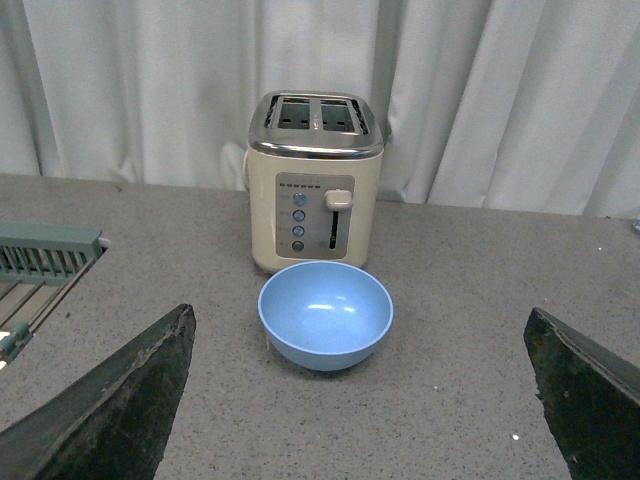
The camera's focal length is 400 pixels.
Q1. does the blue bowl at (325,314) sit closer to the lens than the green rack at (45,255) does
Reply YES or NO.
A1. YES

